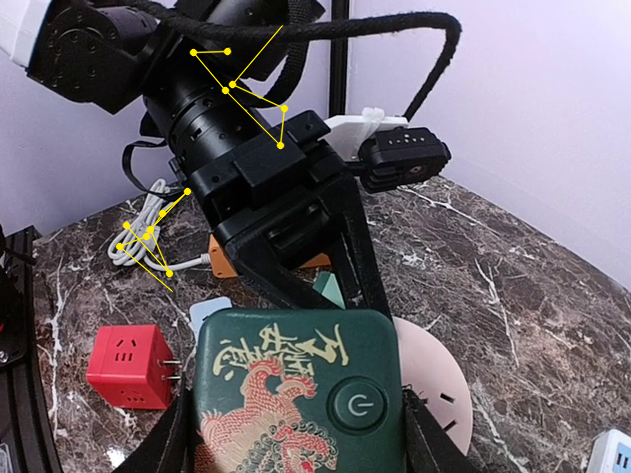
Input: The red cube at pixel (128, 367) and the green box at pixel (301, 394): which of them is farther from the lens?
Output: the red cube
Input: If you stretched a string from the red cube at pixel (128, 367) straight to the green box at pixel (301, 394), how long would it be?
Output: about 22.3 centimetres
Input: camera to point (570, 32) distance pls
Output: about 33.1 centimetres
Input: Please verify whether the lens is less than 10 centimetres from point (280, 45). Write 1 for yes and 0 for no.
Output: 0
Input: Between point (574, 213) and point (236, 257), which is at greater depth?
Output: point (574, 213)
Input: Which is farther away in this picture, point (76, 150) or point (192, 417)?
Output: point (76, 150)
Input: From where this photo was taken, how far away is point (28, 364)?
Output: about 27.5 centimetres
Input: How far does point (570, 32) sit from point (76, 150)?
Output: about 82.2 centimetres
